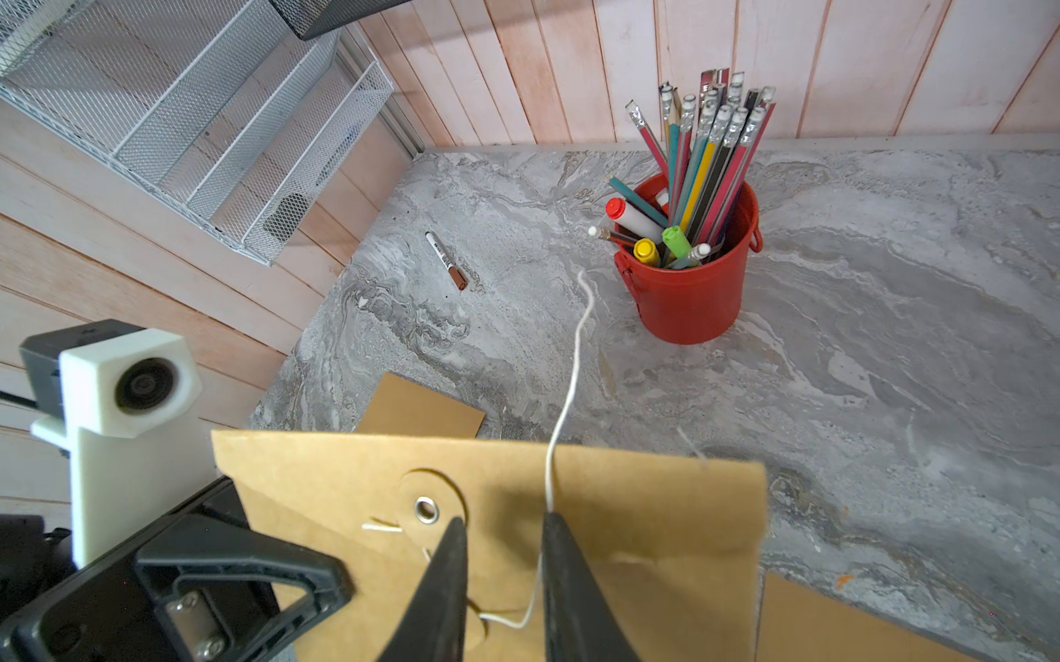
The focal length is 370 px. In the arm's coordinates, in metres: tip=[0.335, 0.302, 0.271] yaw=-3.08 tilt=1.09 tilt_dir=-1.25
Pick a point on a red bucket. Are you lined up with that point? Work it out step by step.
Red bucket: pixel (690, 299)
Spot straight below the gripper: (514, 538)
Offset right in the picture ≈ 0.070 m
Offset up in the picture ≈ 0.164 m
Picture right, in the arm's axes = (cos(yaw), sin(yaw)) = (cos(-3.08), sin(-3.08)) = (-0.998, -0.062)
Picture up, in the arm's axes = (-sin(yaw), cos(yaw)) = (0.062, -0.998)
Move = offset right · picture right + offset up · picture up = 0.070 · (-0.998, -0.062) + 0.164 · (0.062, -0.998) = (-0.060, -0.168) m
Goal = tip + move = (0.335, 0.302) + (-0.060, -0.168) = (0.275, 0.134) m
Distance to move = √((-0.060)² + (-0.168)²) = 0.178 m
Lined up (within 0.02 m)? 0.178 ≥ 0.02, so no
